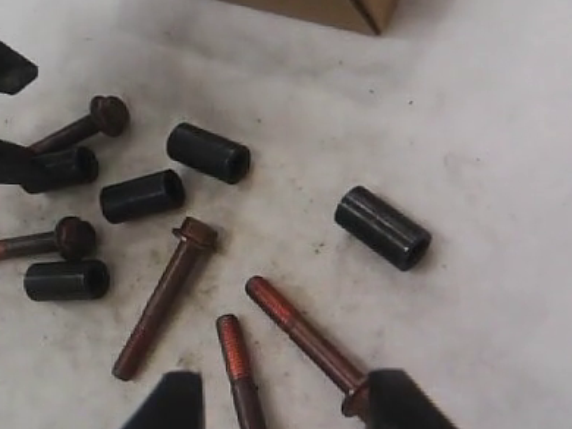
Q: How far off is pixel [150, 123] from whoever took this picture?
A: 33.8 centimeters
Q: How far is pixel [330, 85] from me, looking through this camera?
A: 30.5 centimeters
Q: Give the depth of pixel [367, 35] relative to the camera.
A: 30.4 centimeters
Q: Roughly how far is pixel [367, 35] from pixel [453, 237] in the actual scene?
A: 9.6 centimeters
